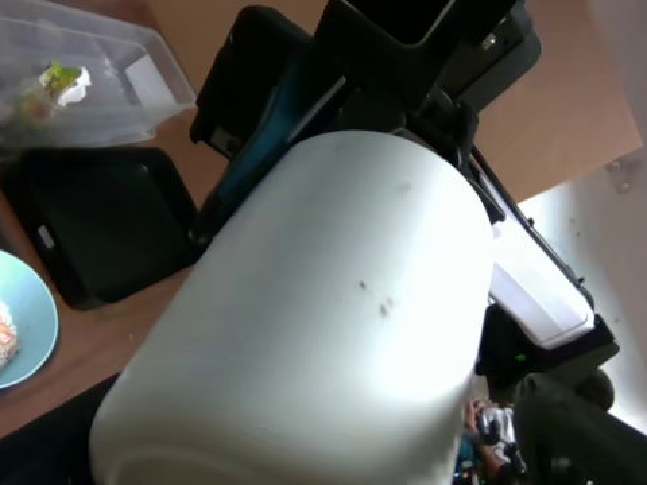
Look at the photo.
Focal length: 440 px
**what is distance of the spot at pixel [295, 173] to the camera
Measure in centimetres. A rough figure will do. Digits only.**
10

**What's the straight distance from the spot at pixel [543, 81] over to the spot at pixel [444, 205]? Measure in centimetres. A rough figure will do. Digits only.**
85

**If I'm looking through this camera, how far away is the spot at pixel [444, 205]? Measure in centimetres. A rough figure will do. Digits only.**
11

**What depth would a depth sensor at the camera report for the spot at pixel [348, 391]? Measure in centimetres. A rough figure will do. Digits only.**
7

